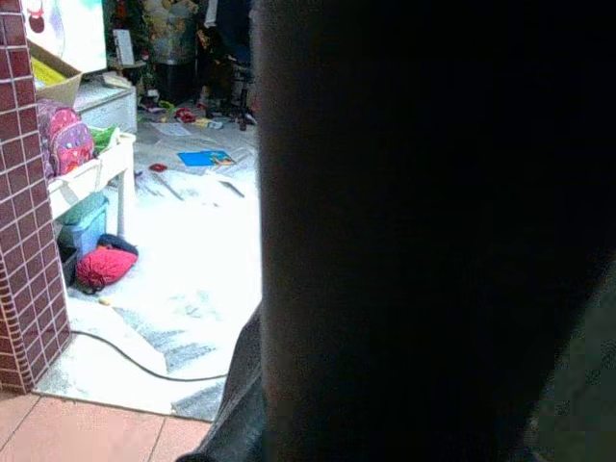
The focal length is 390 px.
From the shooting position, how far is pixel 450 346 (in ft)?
0.207

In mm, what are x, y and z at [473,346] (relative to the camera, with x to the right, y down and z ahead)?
(27, 19, 63)

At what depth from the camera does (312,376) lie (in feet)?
0.210

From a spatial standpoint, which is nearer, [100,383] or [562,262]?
[562,262]

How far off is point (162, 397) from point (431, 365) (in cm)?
101.5

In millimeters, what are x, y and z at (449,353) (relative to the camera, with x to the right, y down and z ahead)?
(23, 21, 63)

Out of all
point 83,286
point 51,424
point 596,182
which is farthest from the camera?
point 83,286

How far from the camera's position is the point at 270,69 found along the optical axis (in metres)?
0.061

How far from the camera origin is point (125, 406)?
0.895m

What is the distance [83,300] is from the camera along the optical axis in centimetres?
114.2

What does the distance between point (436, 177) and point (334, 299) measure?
25 millimetres

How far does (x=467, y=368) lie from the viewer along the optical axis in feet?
0.211

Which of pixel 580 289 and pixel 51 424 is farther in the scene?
pixel 51 424

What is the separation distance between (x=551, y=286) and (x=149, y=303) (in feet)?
4.094

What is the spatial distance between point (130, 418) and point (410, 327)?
39.39 inches

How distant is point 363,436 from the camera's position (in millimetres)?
68

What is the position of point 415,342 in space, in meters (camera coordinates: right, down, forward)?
(0.018, 0.019, 0.063)

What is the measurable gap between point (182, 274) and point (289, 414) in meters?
1.319

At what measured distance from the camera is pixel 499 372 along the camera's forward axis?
2.55 inches

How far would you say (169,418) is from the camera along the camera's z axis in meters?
0.891

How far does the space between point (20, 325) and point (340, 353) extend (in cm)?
97.4

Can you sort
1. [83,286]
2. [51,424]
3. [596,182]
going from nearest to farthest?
[596,182], [51,424], [83,286]
